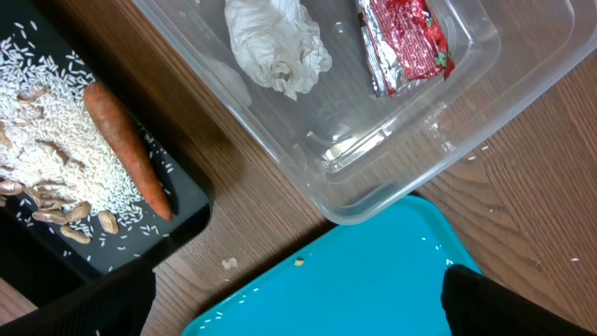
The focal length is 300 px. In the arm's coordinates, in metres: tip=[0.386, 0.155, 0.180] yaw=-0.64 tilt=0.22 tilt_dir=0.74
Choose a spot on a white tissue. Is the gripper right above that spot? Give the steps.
White tissue: pixel (283, 56)
Spot straight below the gripper: (290, 160)
Gap right in the picture ≈ -0.006 m
Gap up in the picture ≈ 0.082 m
Picture right, in the arm's axes = (cos(yaw), sin(yaw)) = (cos(-0.64), sin(-0.64)) = (0.802, -0.597)
Picture up, in the arm's axes = (-sin(yaw), cos(yaw)) = (0.597, 0.802)
Move = gap right · picture right + gap up · picture up = -0.006 · (0.802, -0.597) + 0.082 · (0.597, 0.802) = (0.044, 0.069) m
New position = tip + move = (0.386, 0.155) + (0.044, 0.069) = (0.430, 0.224) m
Length of the move = √(0.044² + 0.069²) = 0.082 m
Lined up (within 0.02 m)? 0.082 ≥ 0.02, so no
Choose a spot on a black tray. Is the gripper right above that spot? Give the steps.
Black tray: pixel (35, 247)
Spot straight below the gripper: (290, 160)
Gap right in the picture ≈ -0.240 m
Gap up in the picture ≈ -0.085 m
Picture right, in the arm's axes = (cos(yaw), sin(yaw)) = (cos(-0.64), sin(-0.64)) = (0.802, -0.597)
Picture up, in the arm's axes = (-sin(yaw), cos(yaw)) = (0.597, 0.802)
Move = gap right · picture right + gap up · picture up = -0.240 · (0.802, -0.597) + (-0.085) · (0.597, 0.802) = (-0.243, 0.075) m
New position = tip + move = (0.386, 0.155) + (-0.243, 0.075) = (0.143, 0.230) m
Length of the move = √((-0.243)² + 0.075²) = 0.254 m
Lined up (within 0.02 m)? 0.254 ≥ 0.02, so no
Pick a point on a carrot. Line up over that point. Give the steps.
Carrot: pixel (113, 121)
Spot straight below the gripper: (290, 160)
Gap right in the picture ≈ -0.138 m
Gap up in the picture ≈ 0.034 m
Picture right, in the arm's axes = (cos(yaw), sin(yaw)) = (cos(-0.64), sin(-0.64)) = (0.802, -0.597)
Picture up, in the arm's axes = (-sin(yaw), cos(yaw)) = (0.597, 0.802)
Move = gap right · picture right + gap up · picture up = -0.138 · (0.802, -0.597) + 0.034 · (0.597, 0.802) = (-0.090, 0.110) m
New position = tip + move = (0.386, 0.155) + (-0.090, 0.110) = (0.296, 0.265) m
Length of the move = √((-0.090)² + 0.110²) = 0.142 m
Lined up before moving (within 0.02 m)? 0.142 ≥ 0.02, so no
